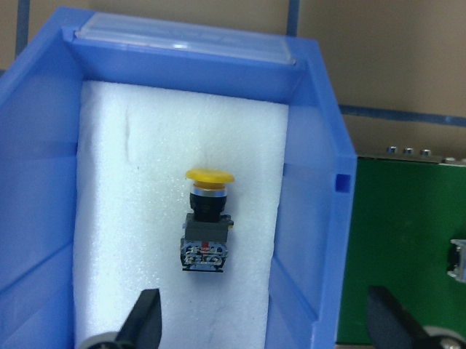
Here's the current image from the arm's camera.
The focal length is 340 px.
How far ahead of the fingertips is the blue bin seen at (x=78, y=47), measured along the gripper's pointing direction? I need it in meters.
Approx. 0.097 metres.

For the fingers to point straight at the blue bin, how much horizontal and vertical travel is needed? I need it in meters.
0.125 metres left / 0.139 metres up.

